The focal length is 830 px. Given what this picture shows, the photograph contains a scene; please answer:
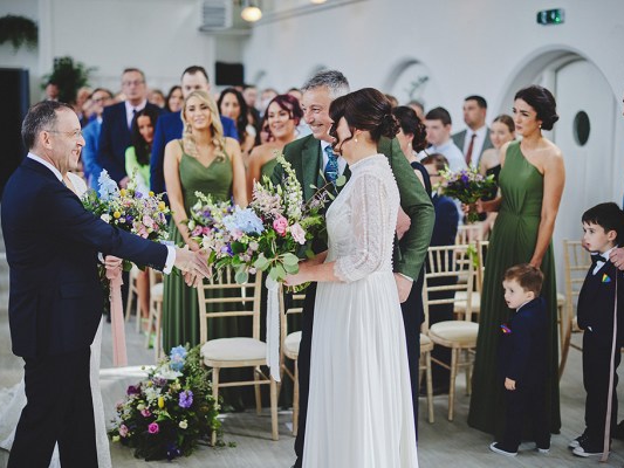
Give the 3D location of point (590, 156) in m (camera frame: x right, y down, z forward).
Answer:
(2.61, -0.73, 7.79)

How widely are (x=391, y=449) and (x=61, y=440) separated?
4.80 feet

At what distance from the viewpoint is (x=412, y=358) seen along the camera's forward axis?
164 inches

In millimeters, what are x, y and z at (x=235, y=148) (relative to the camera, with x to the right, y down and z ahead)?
(-502, -568, 5496)

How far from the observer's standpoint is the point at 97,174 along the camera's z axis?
8.14 meters

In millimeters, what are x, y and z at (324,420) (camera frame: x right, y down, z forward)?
(53, 774, 3451)

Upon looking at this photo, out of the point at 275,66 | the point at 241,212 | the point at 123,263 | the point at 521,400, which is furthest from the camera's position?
the point at 275,66

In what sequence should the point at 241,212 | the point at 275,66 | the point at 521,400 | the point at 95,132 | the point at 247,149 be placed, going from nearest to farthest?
the point at 241,212 < the point at 521,400 < the point at 247,149 < the point at 95,132 < the point at 275,66

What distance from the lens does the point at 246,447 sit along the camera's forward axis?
4.85 m

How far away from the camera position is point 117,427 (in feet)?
16.0

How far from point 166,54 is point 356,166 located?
14396 millimetres

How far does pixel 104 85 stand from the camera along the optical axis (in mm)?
16628

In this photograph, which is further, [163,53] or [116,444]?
[163,53]

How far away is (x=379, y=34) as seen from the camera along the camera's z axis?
1130 cm

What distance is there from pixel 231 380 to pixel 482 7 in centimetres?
538

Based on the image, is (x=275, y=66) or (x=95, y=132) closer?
(x=95, y=132)

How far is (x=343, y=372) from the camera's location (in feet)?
11.1

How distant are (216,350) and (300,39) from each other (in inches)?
394

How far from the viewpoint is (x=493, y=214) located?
23.9 ft

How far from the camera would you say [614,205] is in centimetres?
467

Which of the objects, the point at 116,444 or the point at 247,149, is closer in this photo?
the point at 116,444

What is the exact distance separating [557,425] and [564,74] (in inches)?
166

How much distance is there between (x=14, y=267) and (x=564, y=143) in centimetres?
612
